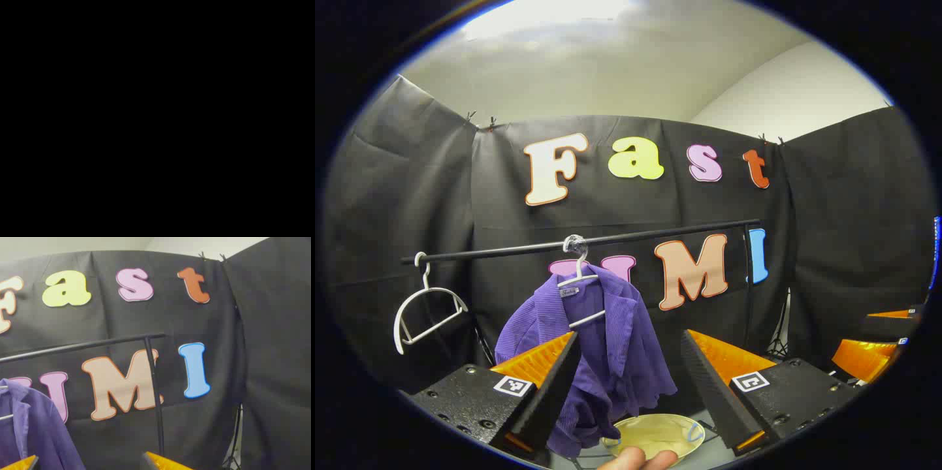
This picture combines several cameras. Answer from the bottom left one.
I need to know: is the freestanding garment rail at (38, 353) over 30 centimeters from the camera?

yes

Quick one: depth of the point at (211, 356) (centimetres)? Tell me briefly.

The point at (211, 356) sits 102.7 centimeters from the camera.

distance the point at (82, 281) and the freestanding garment rail at (38, 353)
In centimetres, please. Answer in a sentence.

The straight-line distance between the point at (82, 281) and the freestanding garment rail at (38, 353) is 61.1 centimeters.

